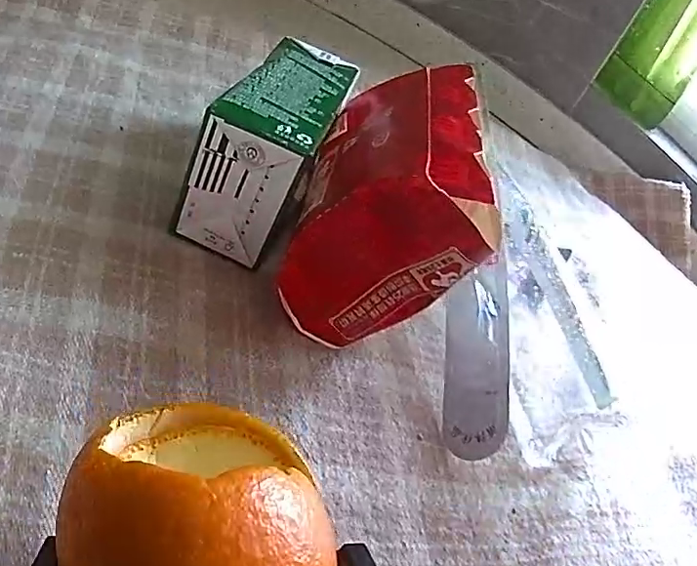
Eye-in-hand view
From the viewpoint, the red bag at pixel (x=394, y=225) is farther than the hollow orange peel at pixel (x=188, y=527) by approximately 12 centimeters.
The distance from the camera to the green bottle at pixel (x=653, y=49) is 52 centimeters.
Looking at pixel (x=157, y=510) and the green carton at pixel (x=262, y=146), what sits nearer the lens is pixel (x=157, y=510).
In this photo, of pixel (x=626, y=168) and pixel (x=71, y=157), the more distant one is pixel (x=626, y=168).
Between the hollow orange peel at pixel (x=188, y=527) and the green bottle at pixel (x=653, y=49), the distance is 63 centimeters.
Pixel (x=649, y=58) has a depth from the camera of 53 centimeters.
